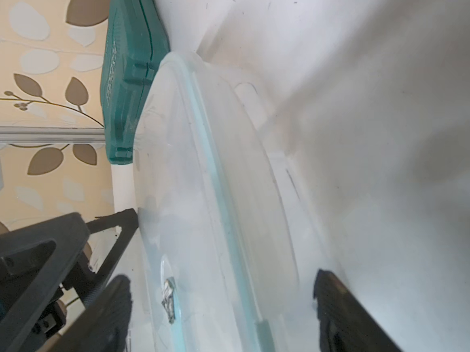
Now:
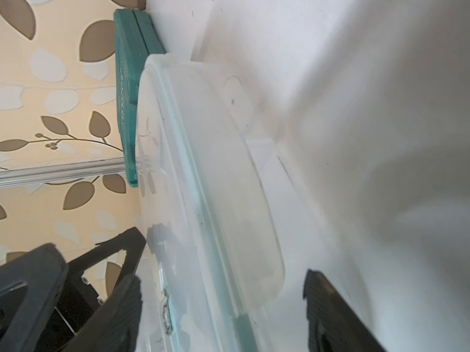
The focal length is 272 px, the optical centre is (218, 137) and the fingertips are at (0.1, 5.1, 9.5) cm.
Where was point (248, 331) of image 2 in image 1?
[268, 335]
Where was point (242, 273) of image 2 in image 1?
[264, 281]
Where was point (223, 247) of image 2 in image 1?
[250, 259]
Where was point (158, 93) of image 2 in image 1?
[185, 95]
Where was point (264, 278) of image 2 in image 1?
[282, 286]
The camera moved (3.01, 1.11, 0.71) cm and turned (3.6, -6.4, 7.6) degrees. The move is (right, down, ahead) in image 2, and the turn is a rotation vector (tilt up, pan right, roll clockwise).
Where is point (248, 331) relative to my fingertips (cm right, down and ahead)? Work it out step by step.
Same point in image 1: (268, 335)
Lens distortion: small
Without the rotation = (268, 335) rotated by (-3.6, 6.4, -7.6) degrees = (333, 359)
Shift in x = 333 - 248 = 85 px
Pixels from centre = 333 - 218 = 115 px
Depth = (focal length * move right - pixels from centre * move ahead) / shift = (272 * 3.01 - 115 * 0.71) / 85 = (818.72 - 81.65) / 85 = 737.07 / 85 = 8.7 cm
Right of the camera ~ 0.9 cm
Down from the camera ~ 5.8 cm
From the fingertips = (right, down, depth) - fingertips = (0.9, 5.8, 8.7) - (0.1, 5.1, 9.5) = (0.8, 0.7, -0.8) cm
If I closed now, would that point be between the fingertips? yes
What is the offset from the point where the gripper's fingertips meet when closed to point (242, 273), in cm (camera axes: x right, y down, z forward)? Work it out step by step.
Same point in image 1: (264, 281)
Lens distortion: small
Without the rotation = (264, 281) rotated by (-3.6, 6.4, -7.6) degrees = (320, 298)
Shift in x = 320 - 242 = 78 px
Pixels from centre = 320 - 218 = 102 px
Depth = (focal length * move right - pixels from centre * move ahead) / shift = (272 * 3.01 - 102 * 0.71) / 78 = (818.72 - 72.42) / 78 = 746.3 / 78 = 9.6 cm
Right of the camera ~ 0.9 cm
Down from the camera ~ 4.5 cm
From the fingertips = (right, down, depth) - fingertips = (0.9, 4.5, 9.6) - (0.1, 5.1, 9.5) = (0.8, -0.6, 0.1) cm
If I closed now, would that point be between the fingertips? yes
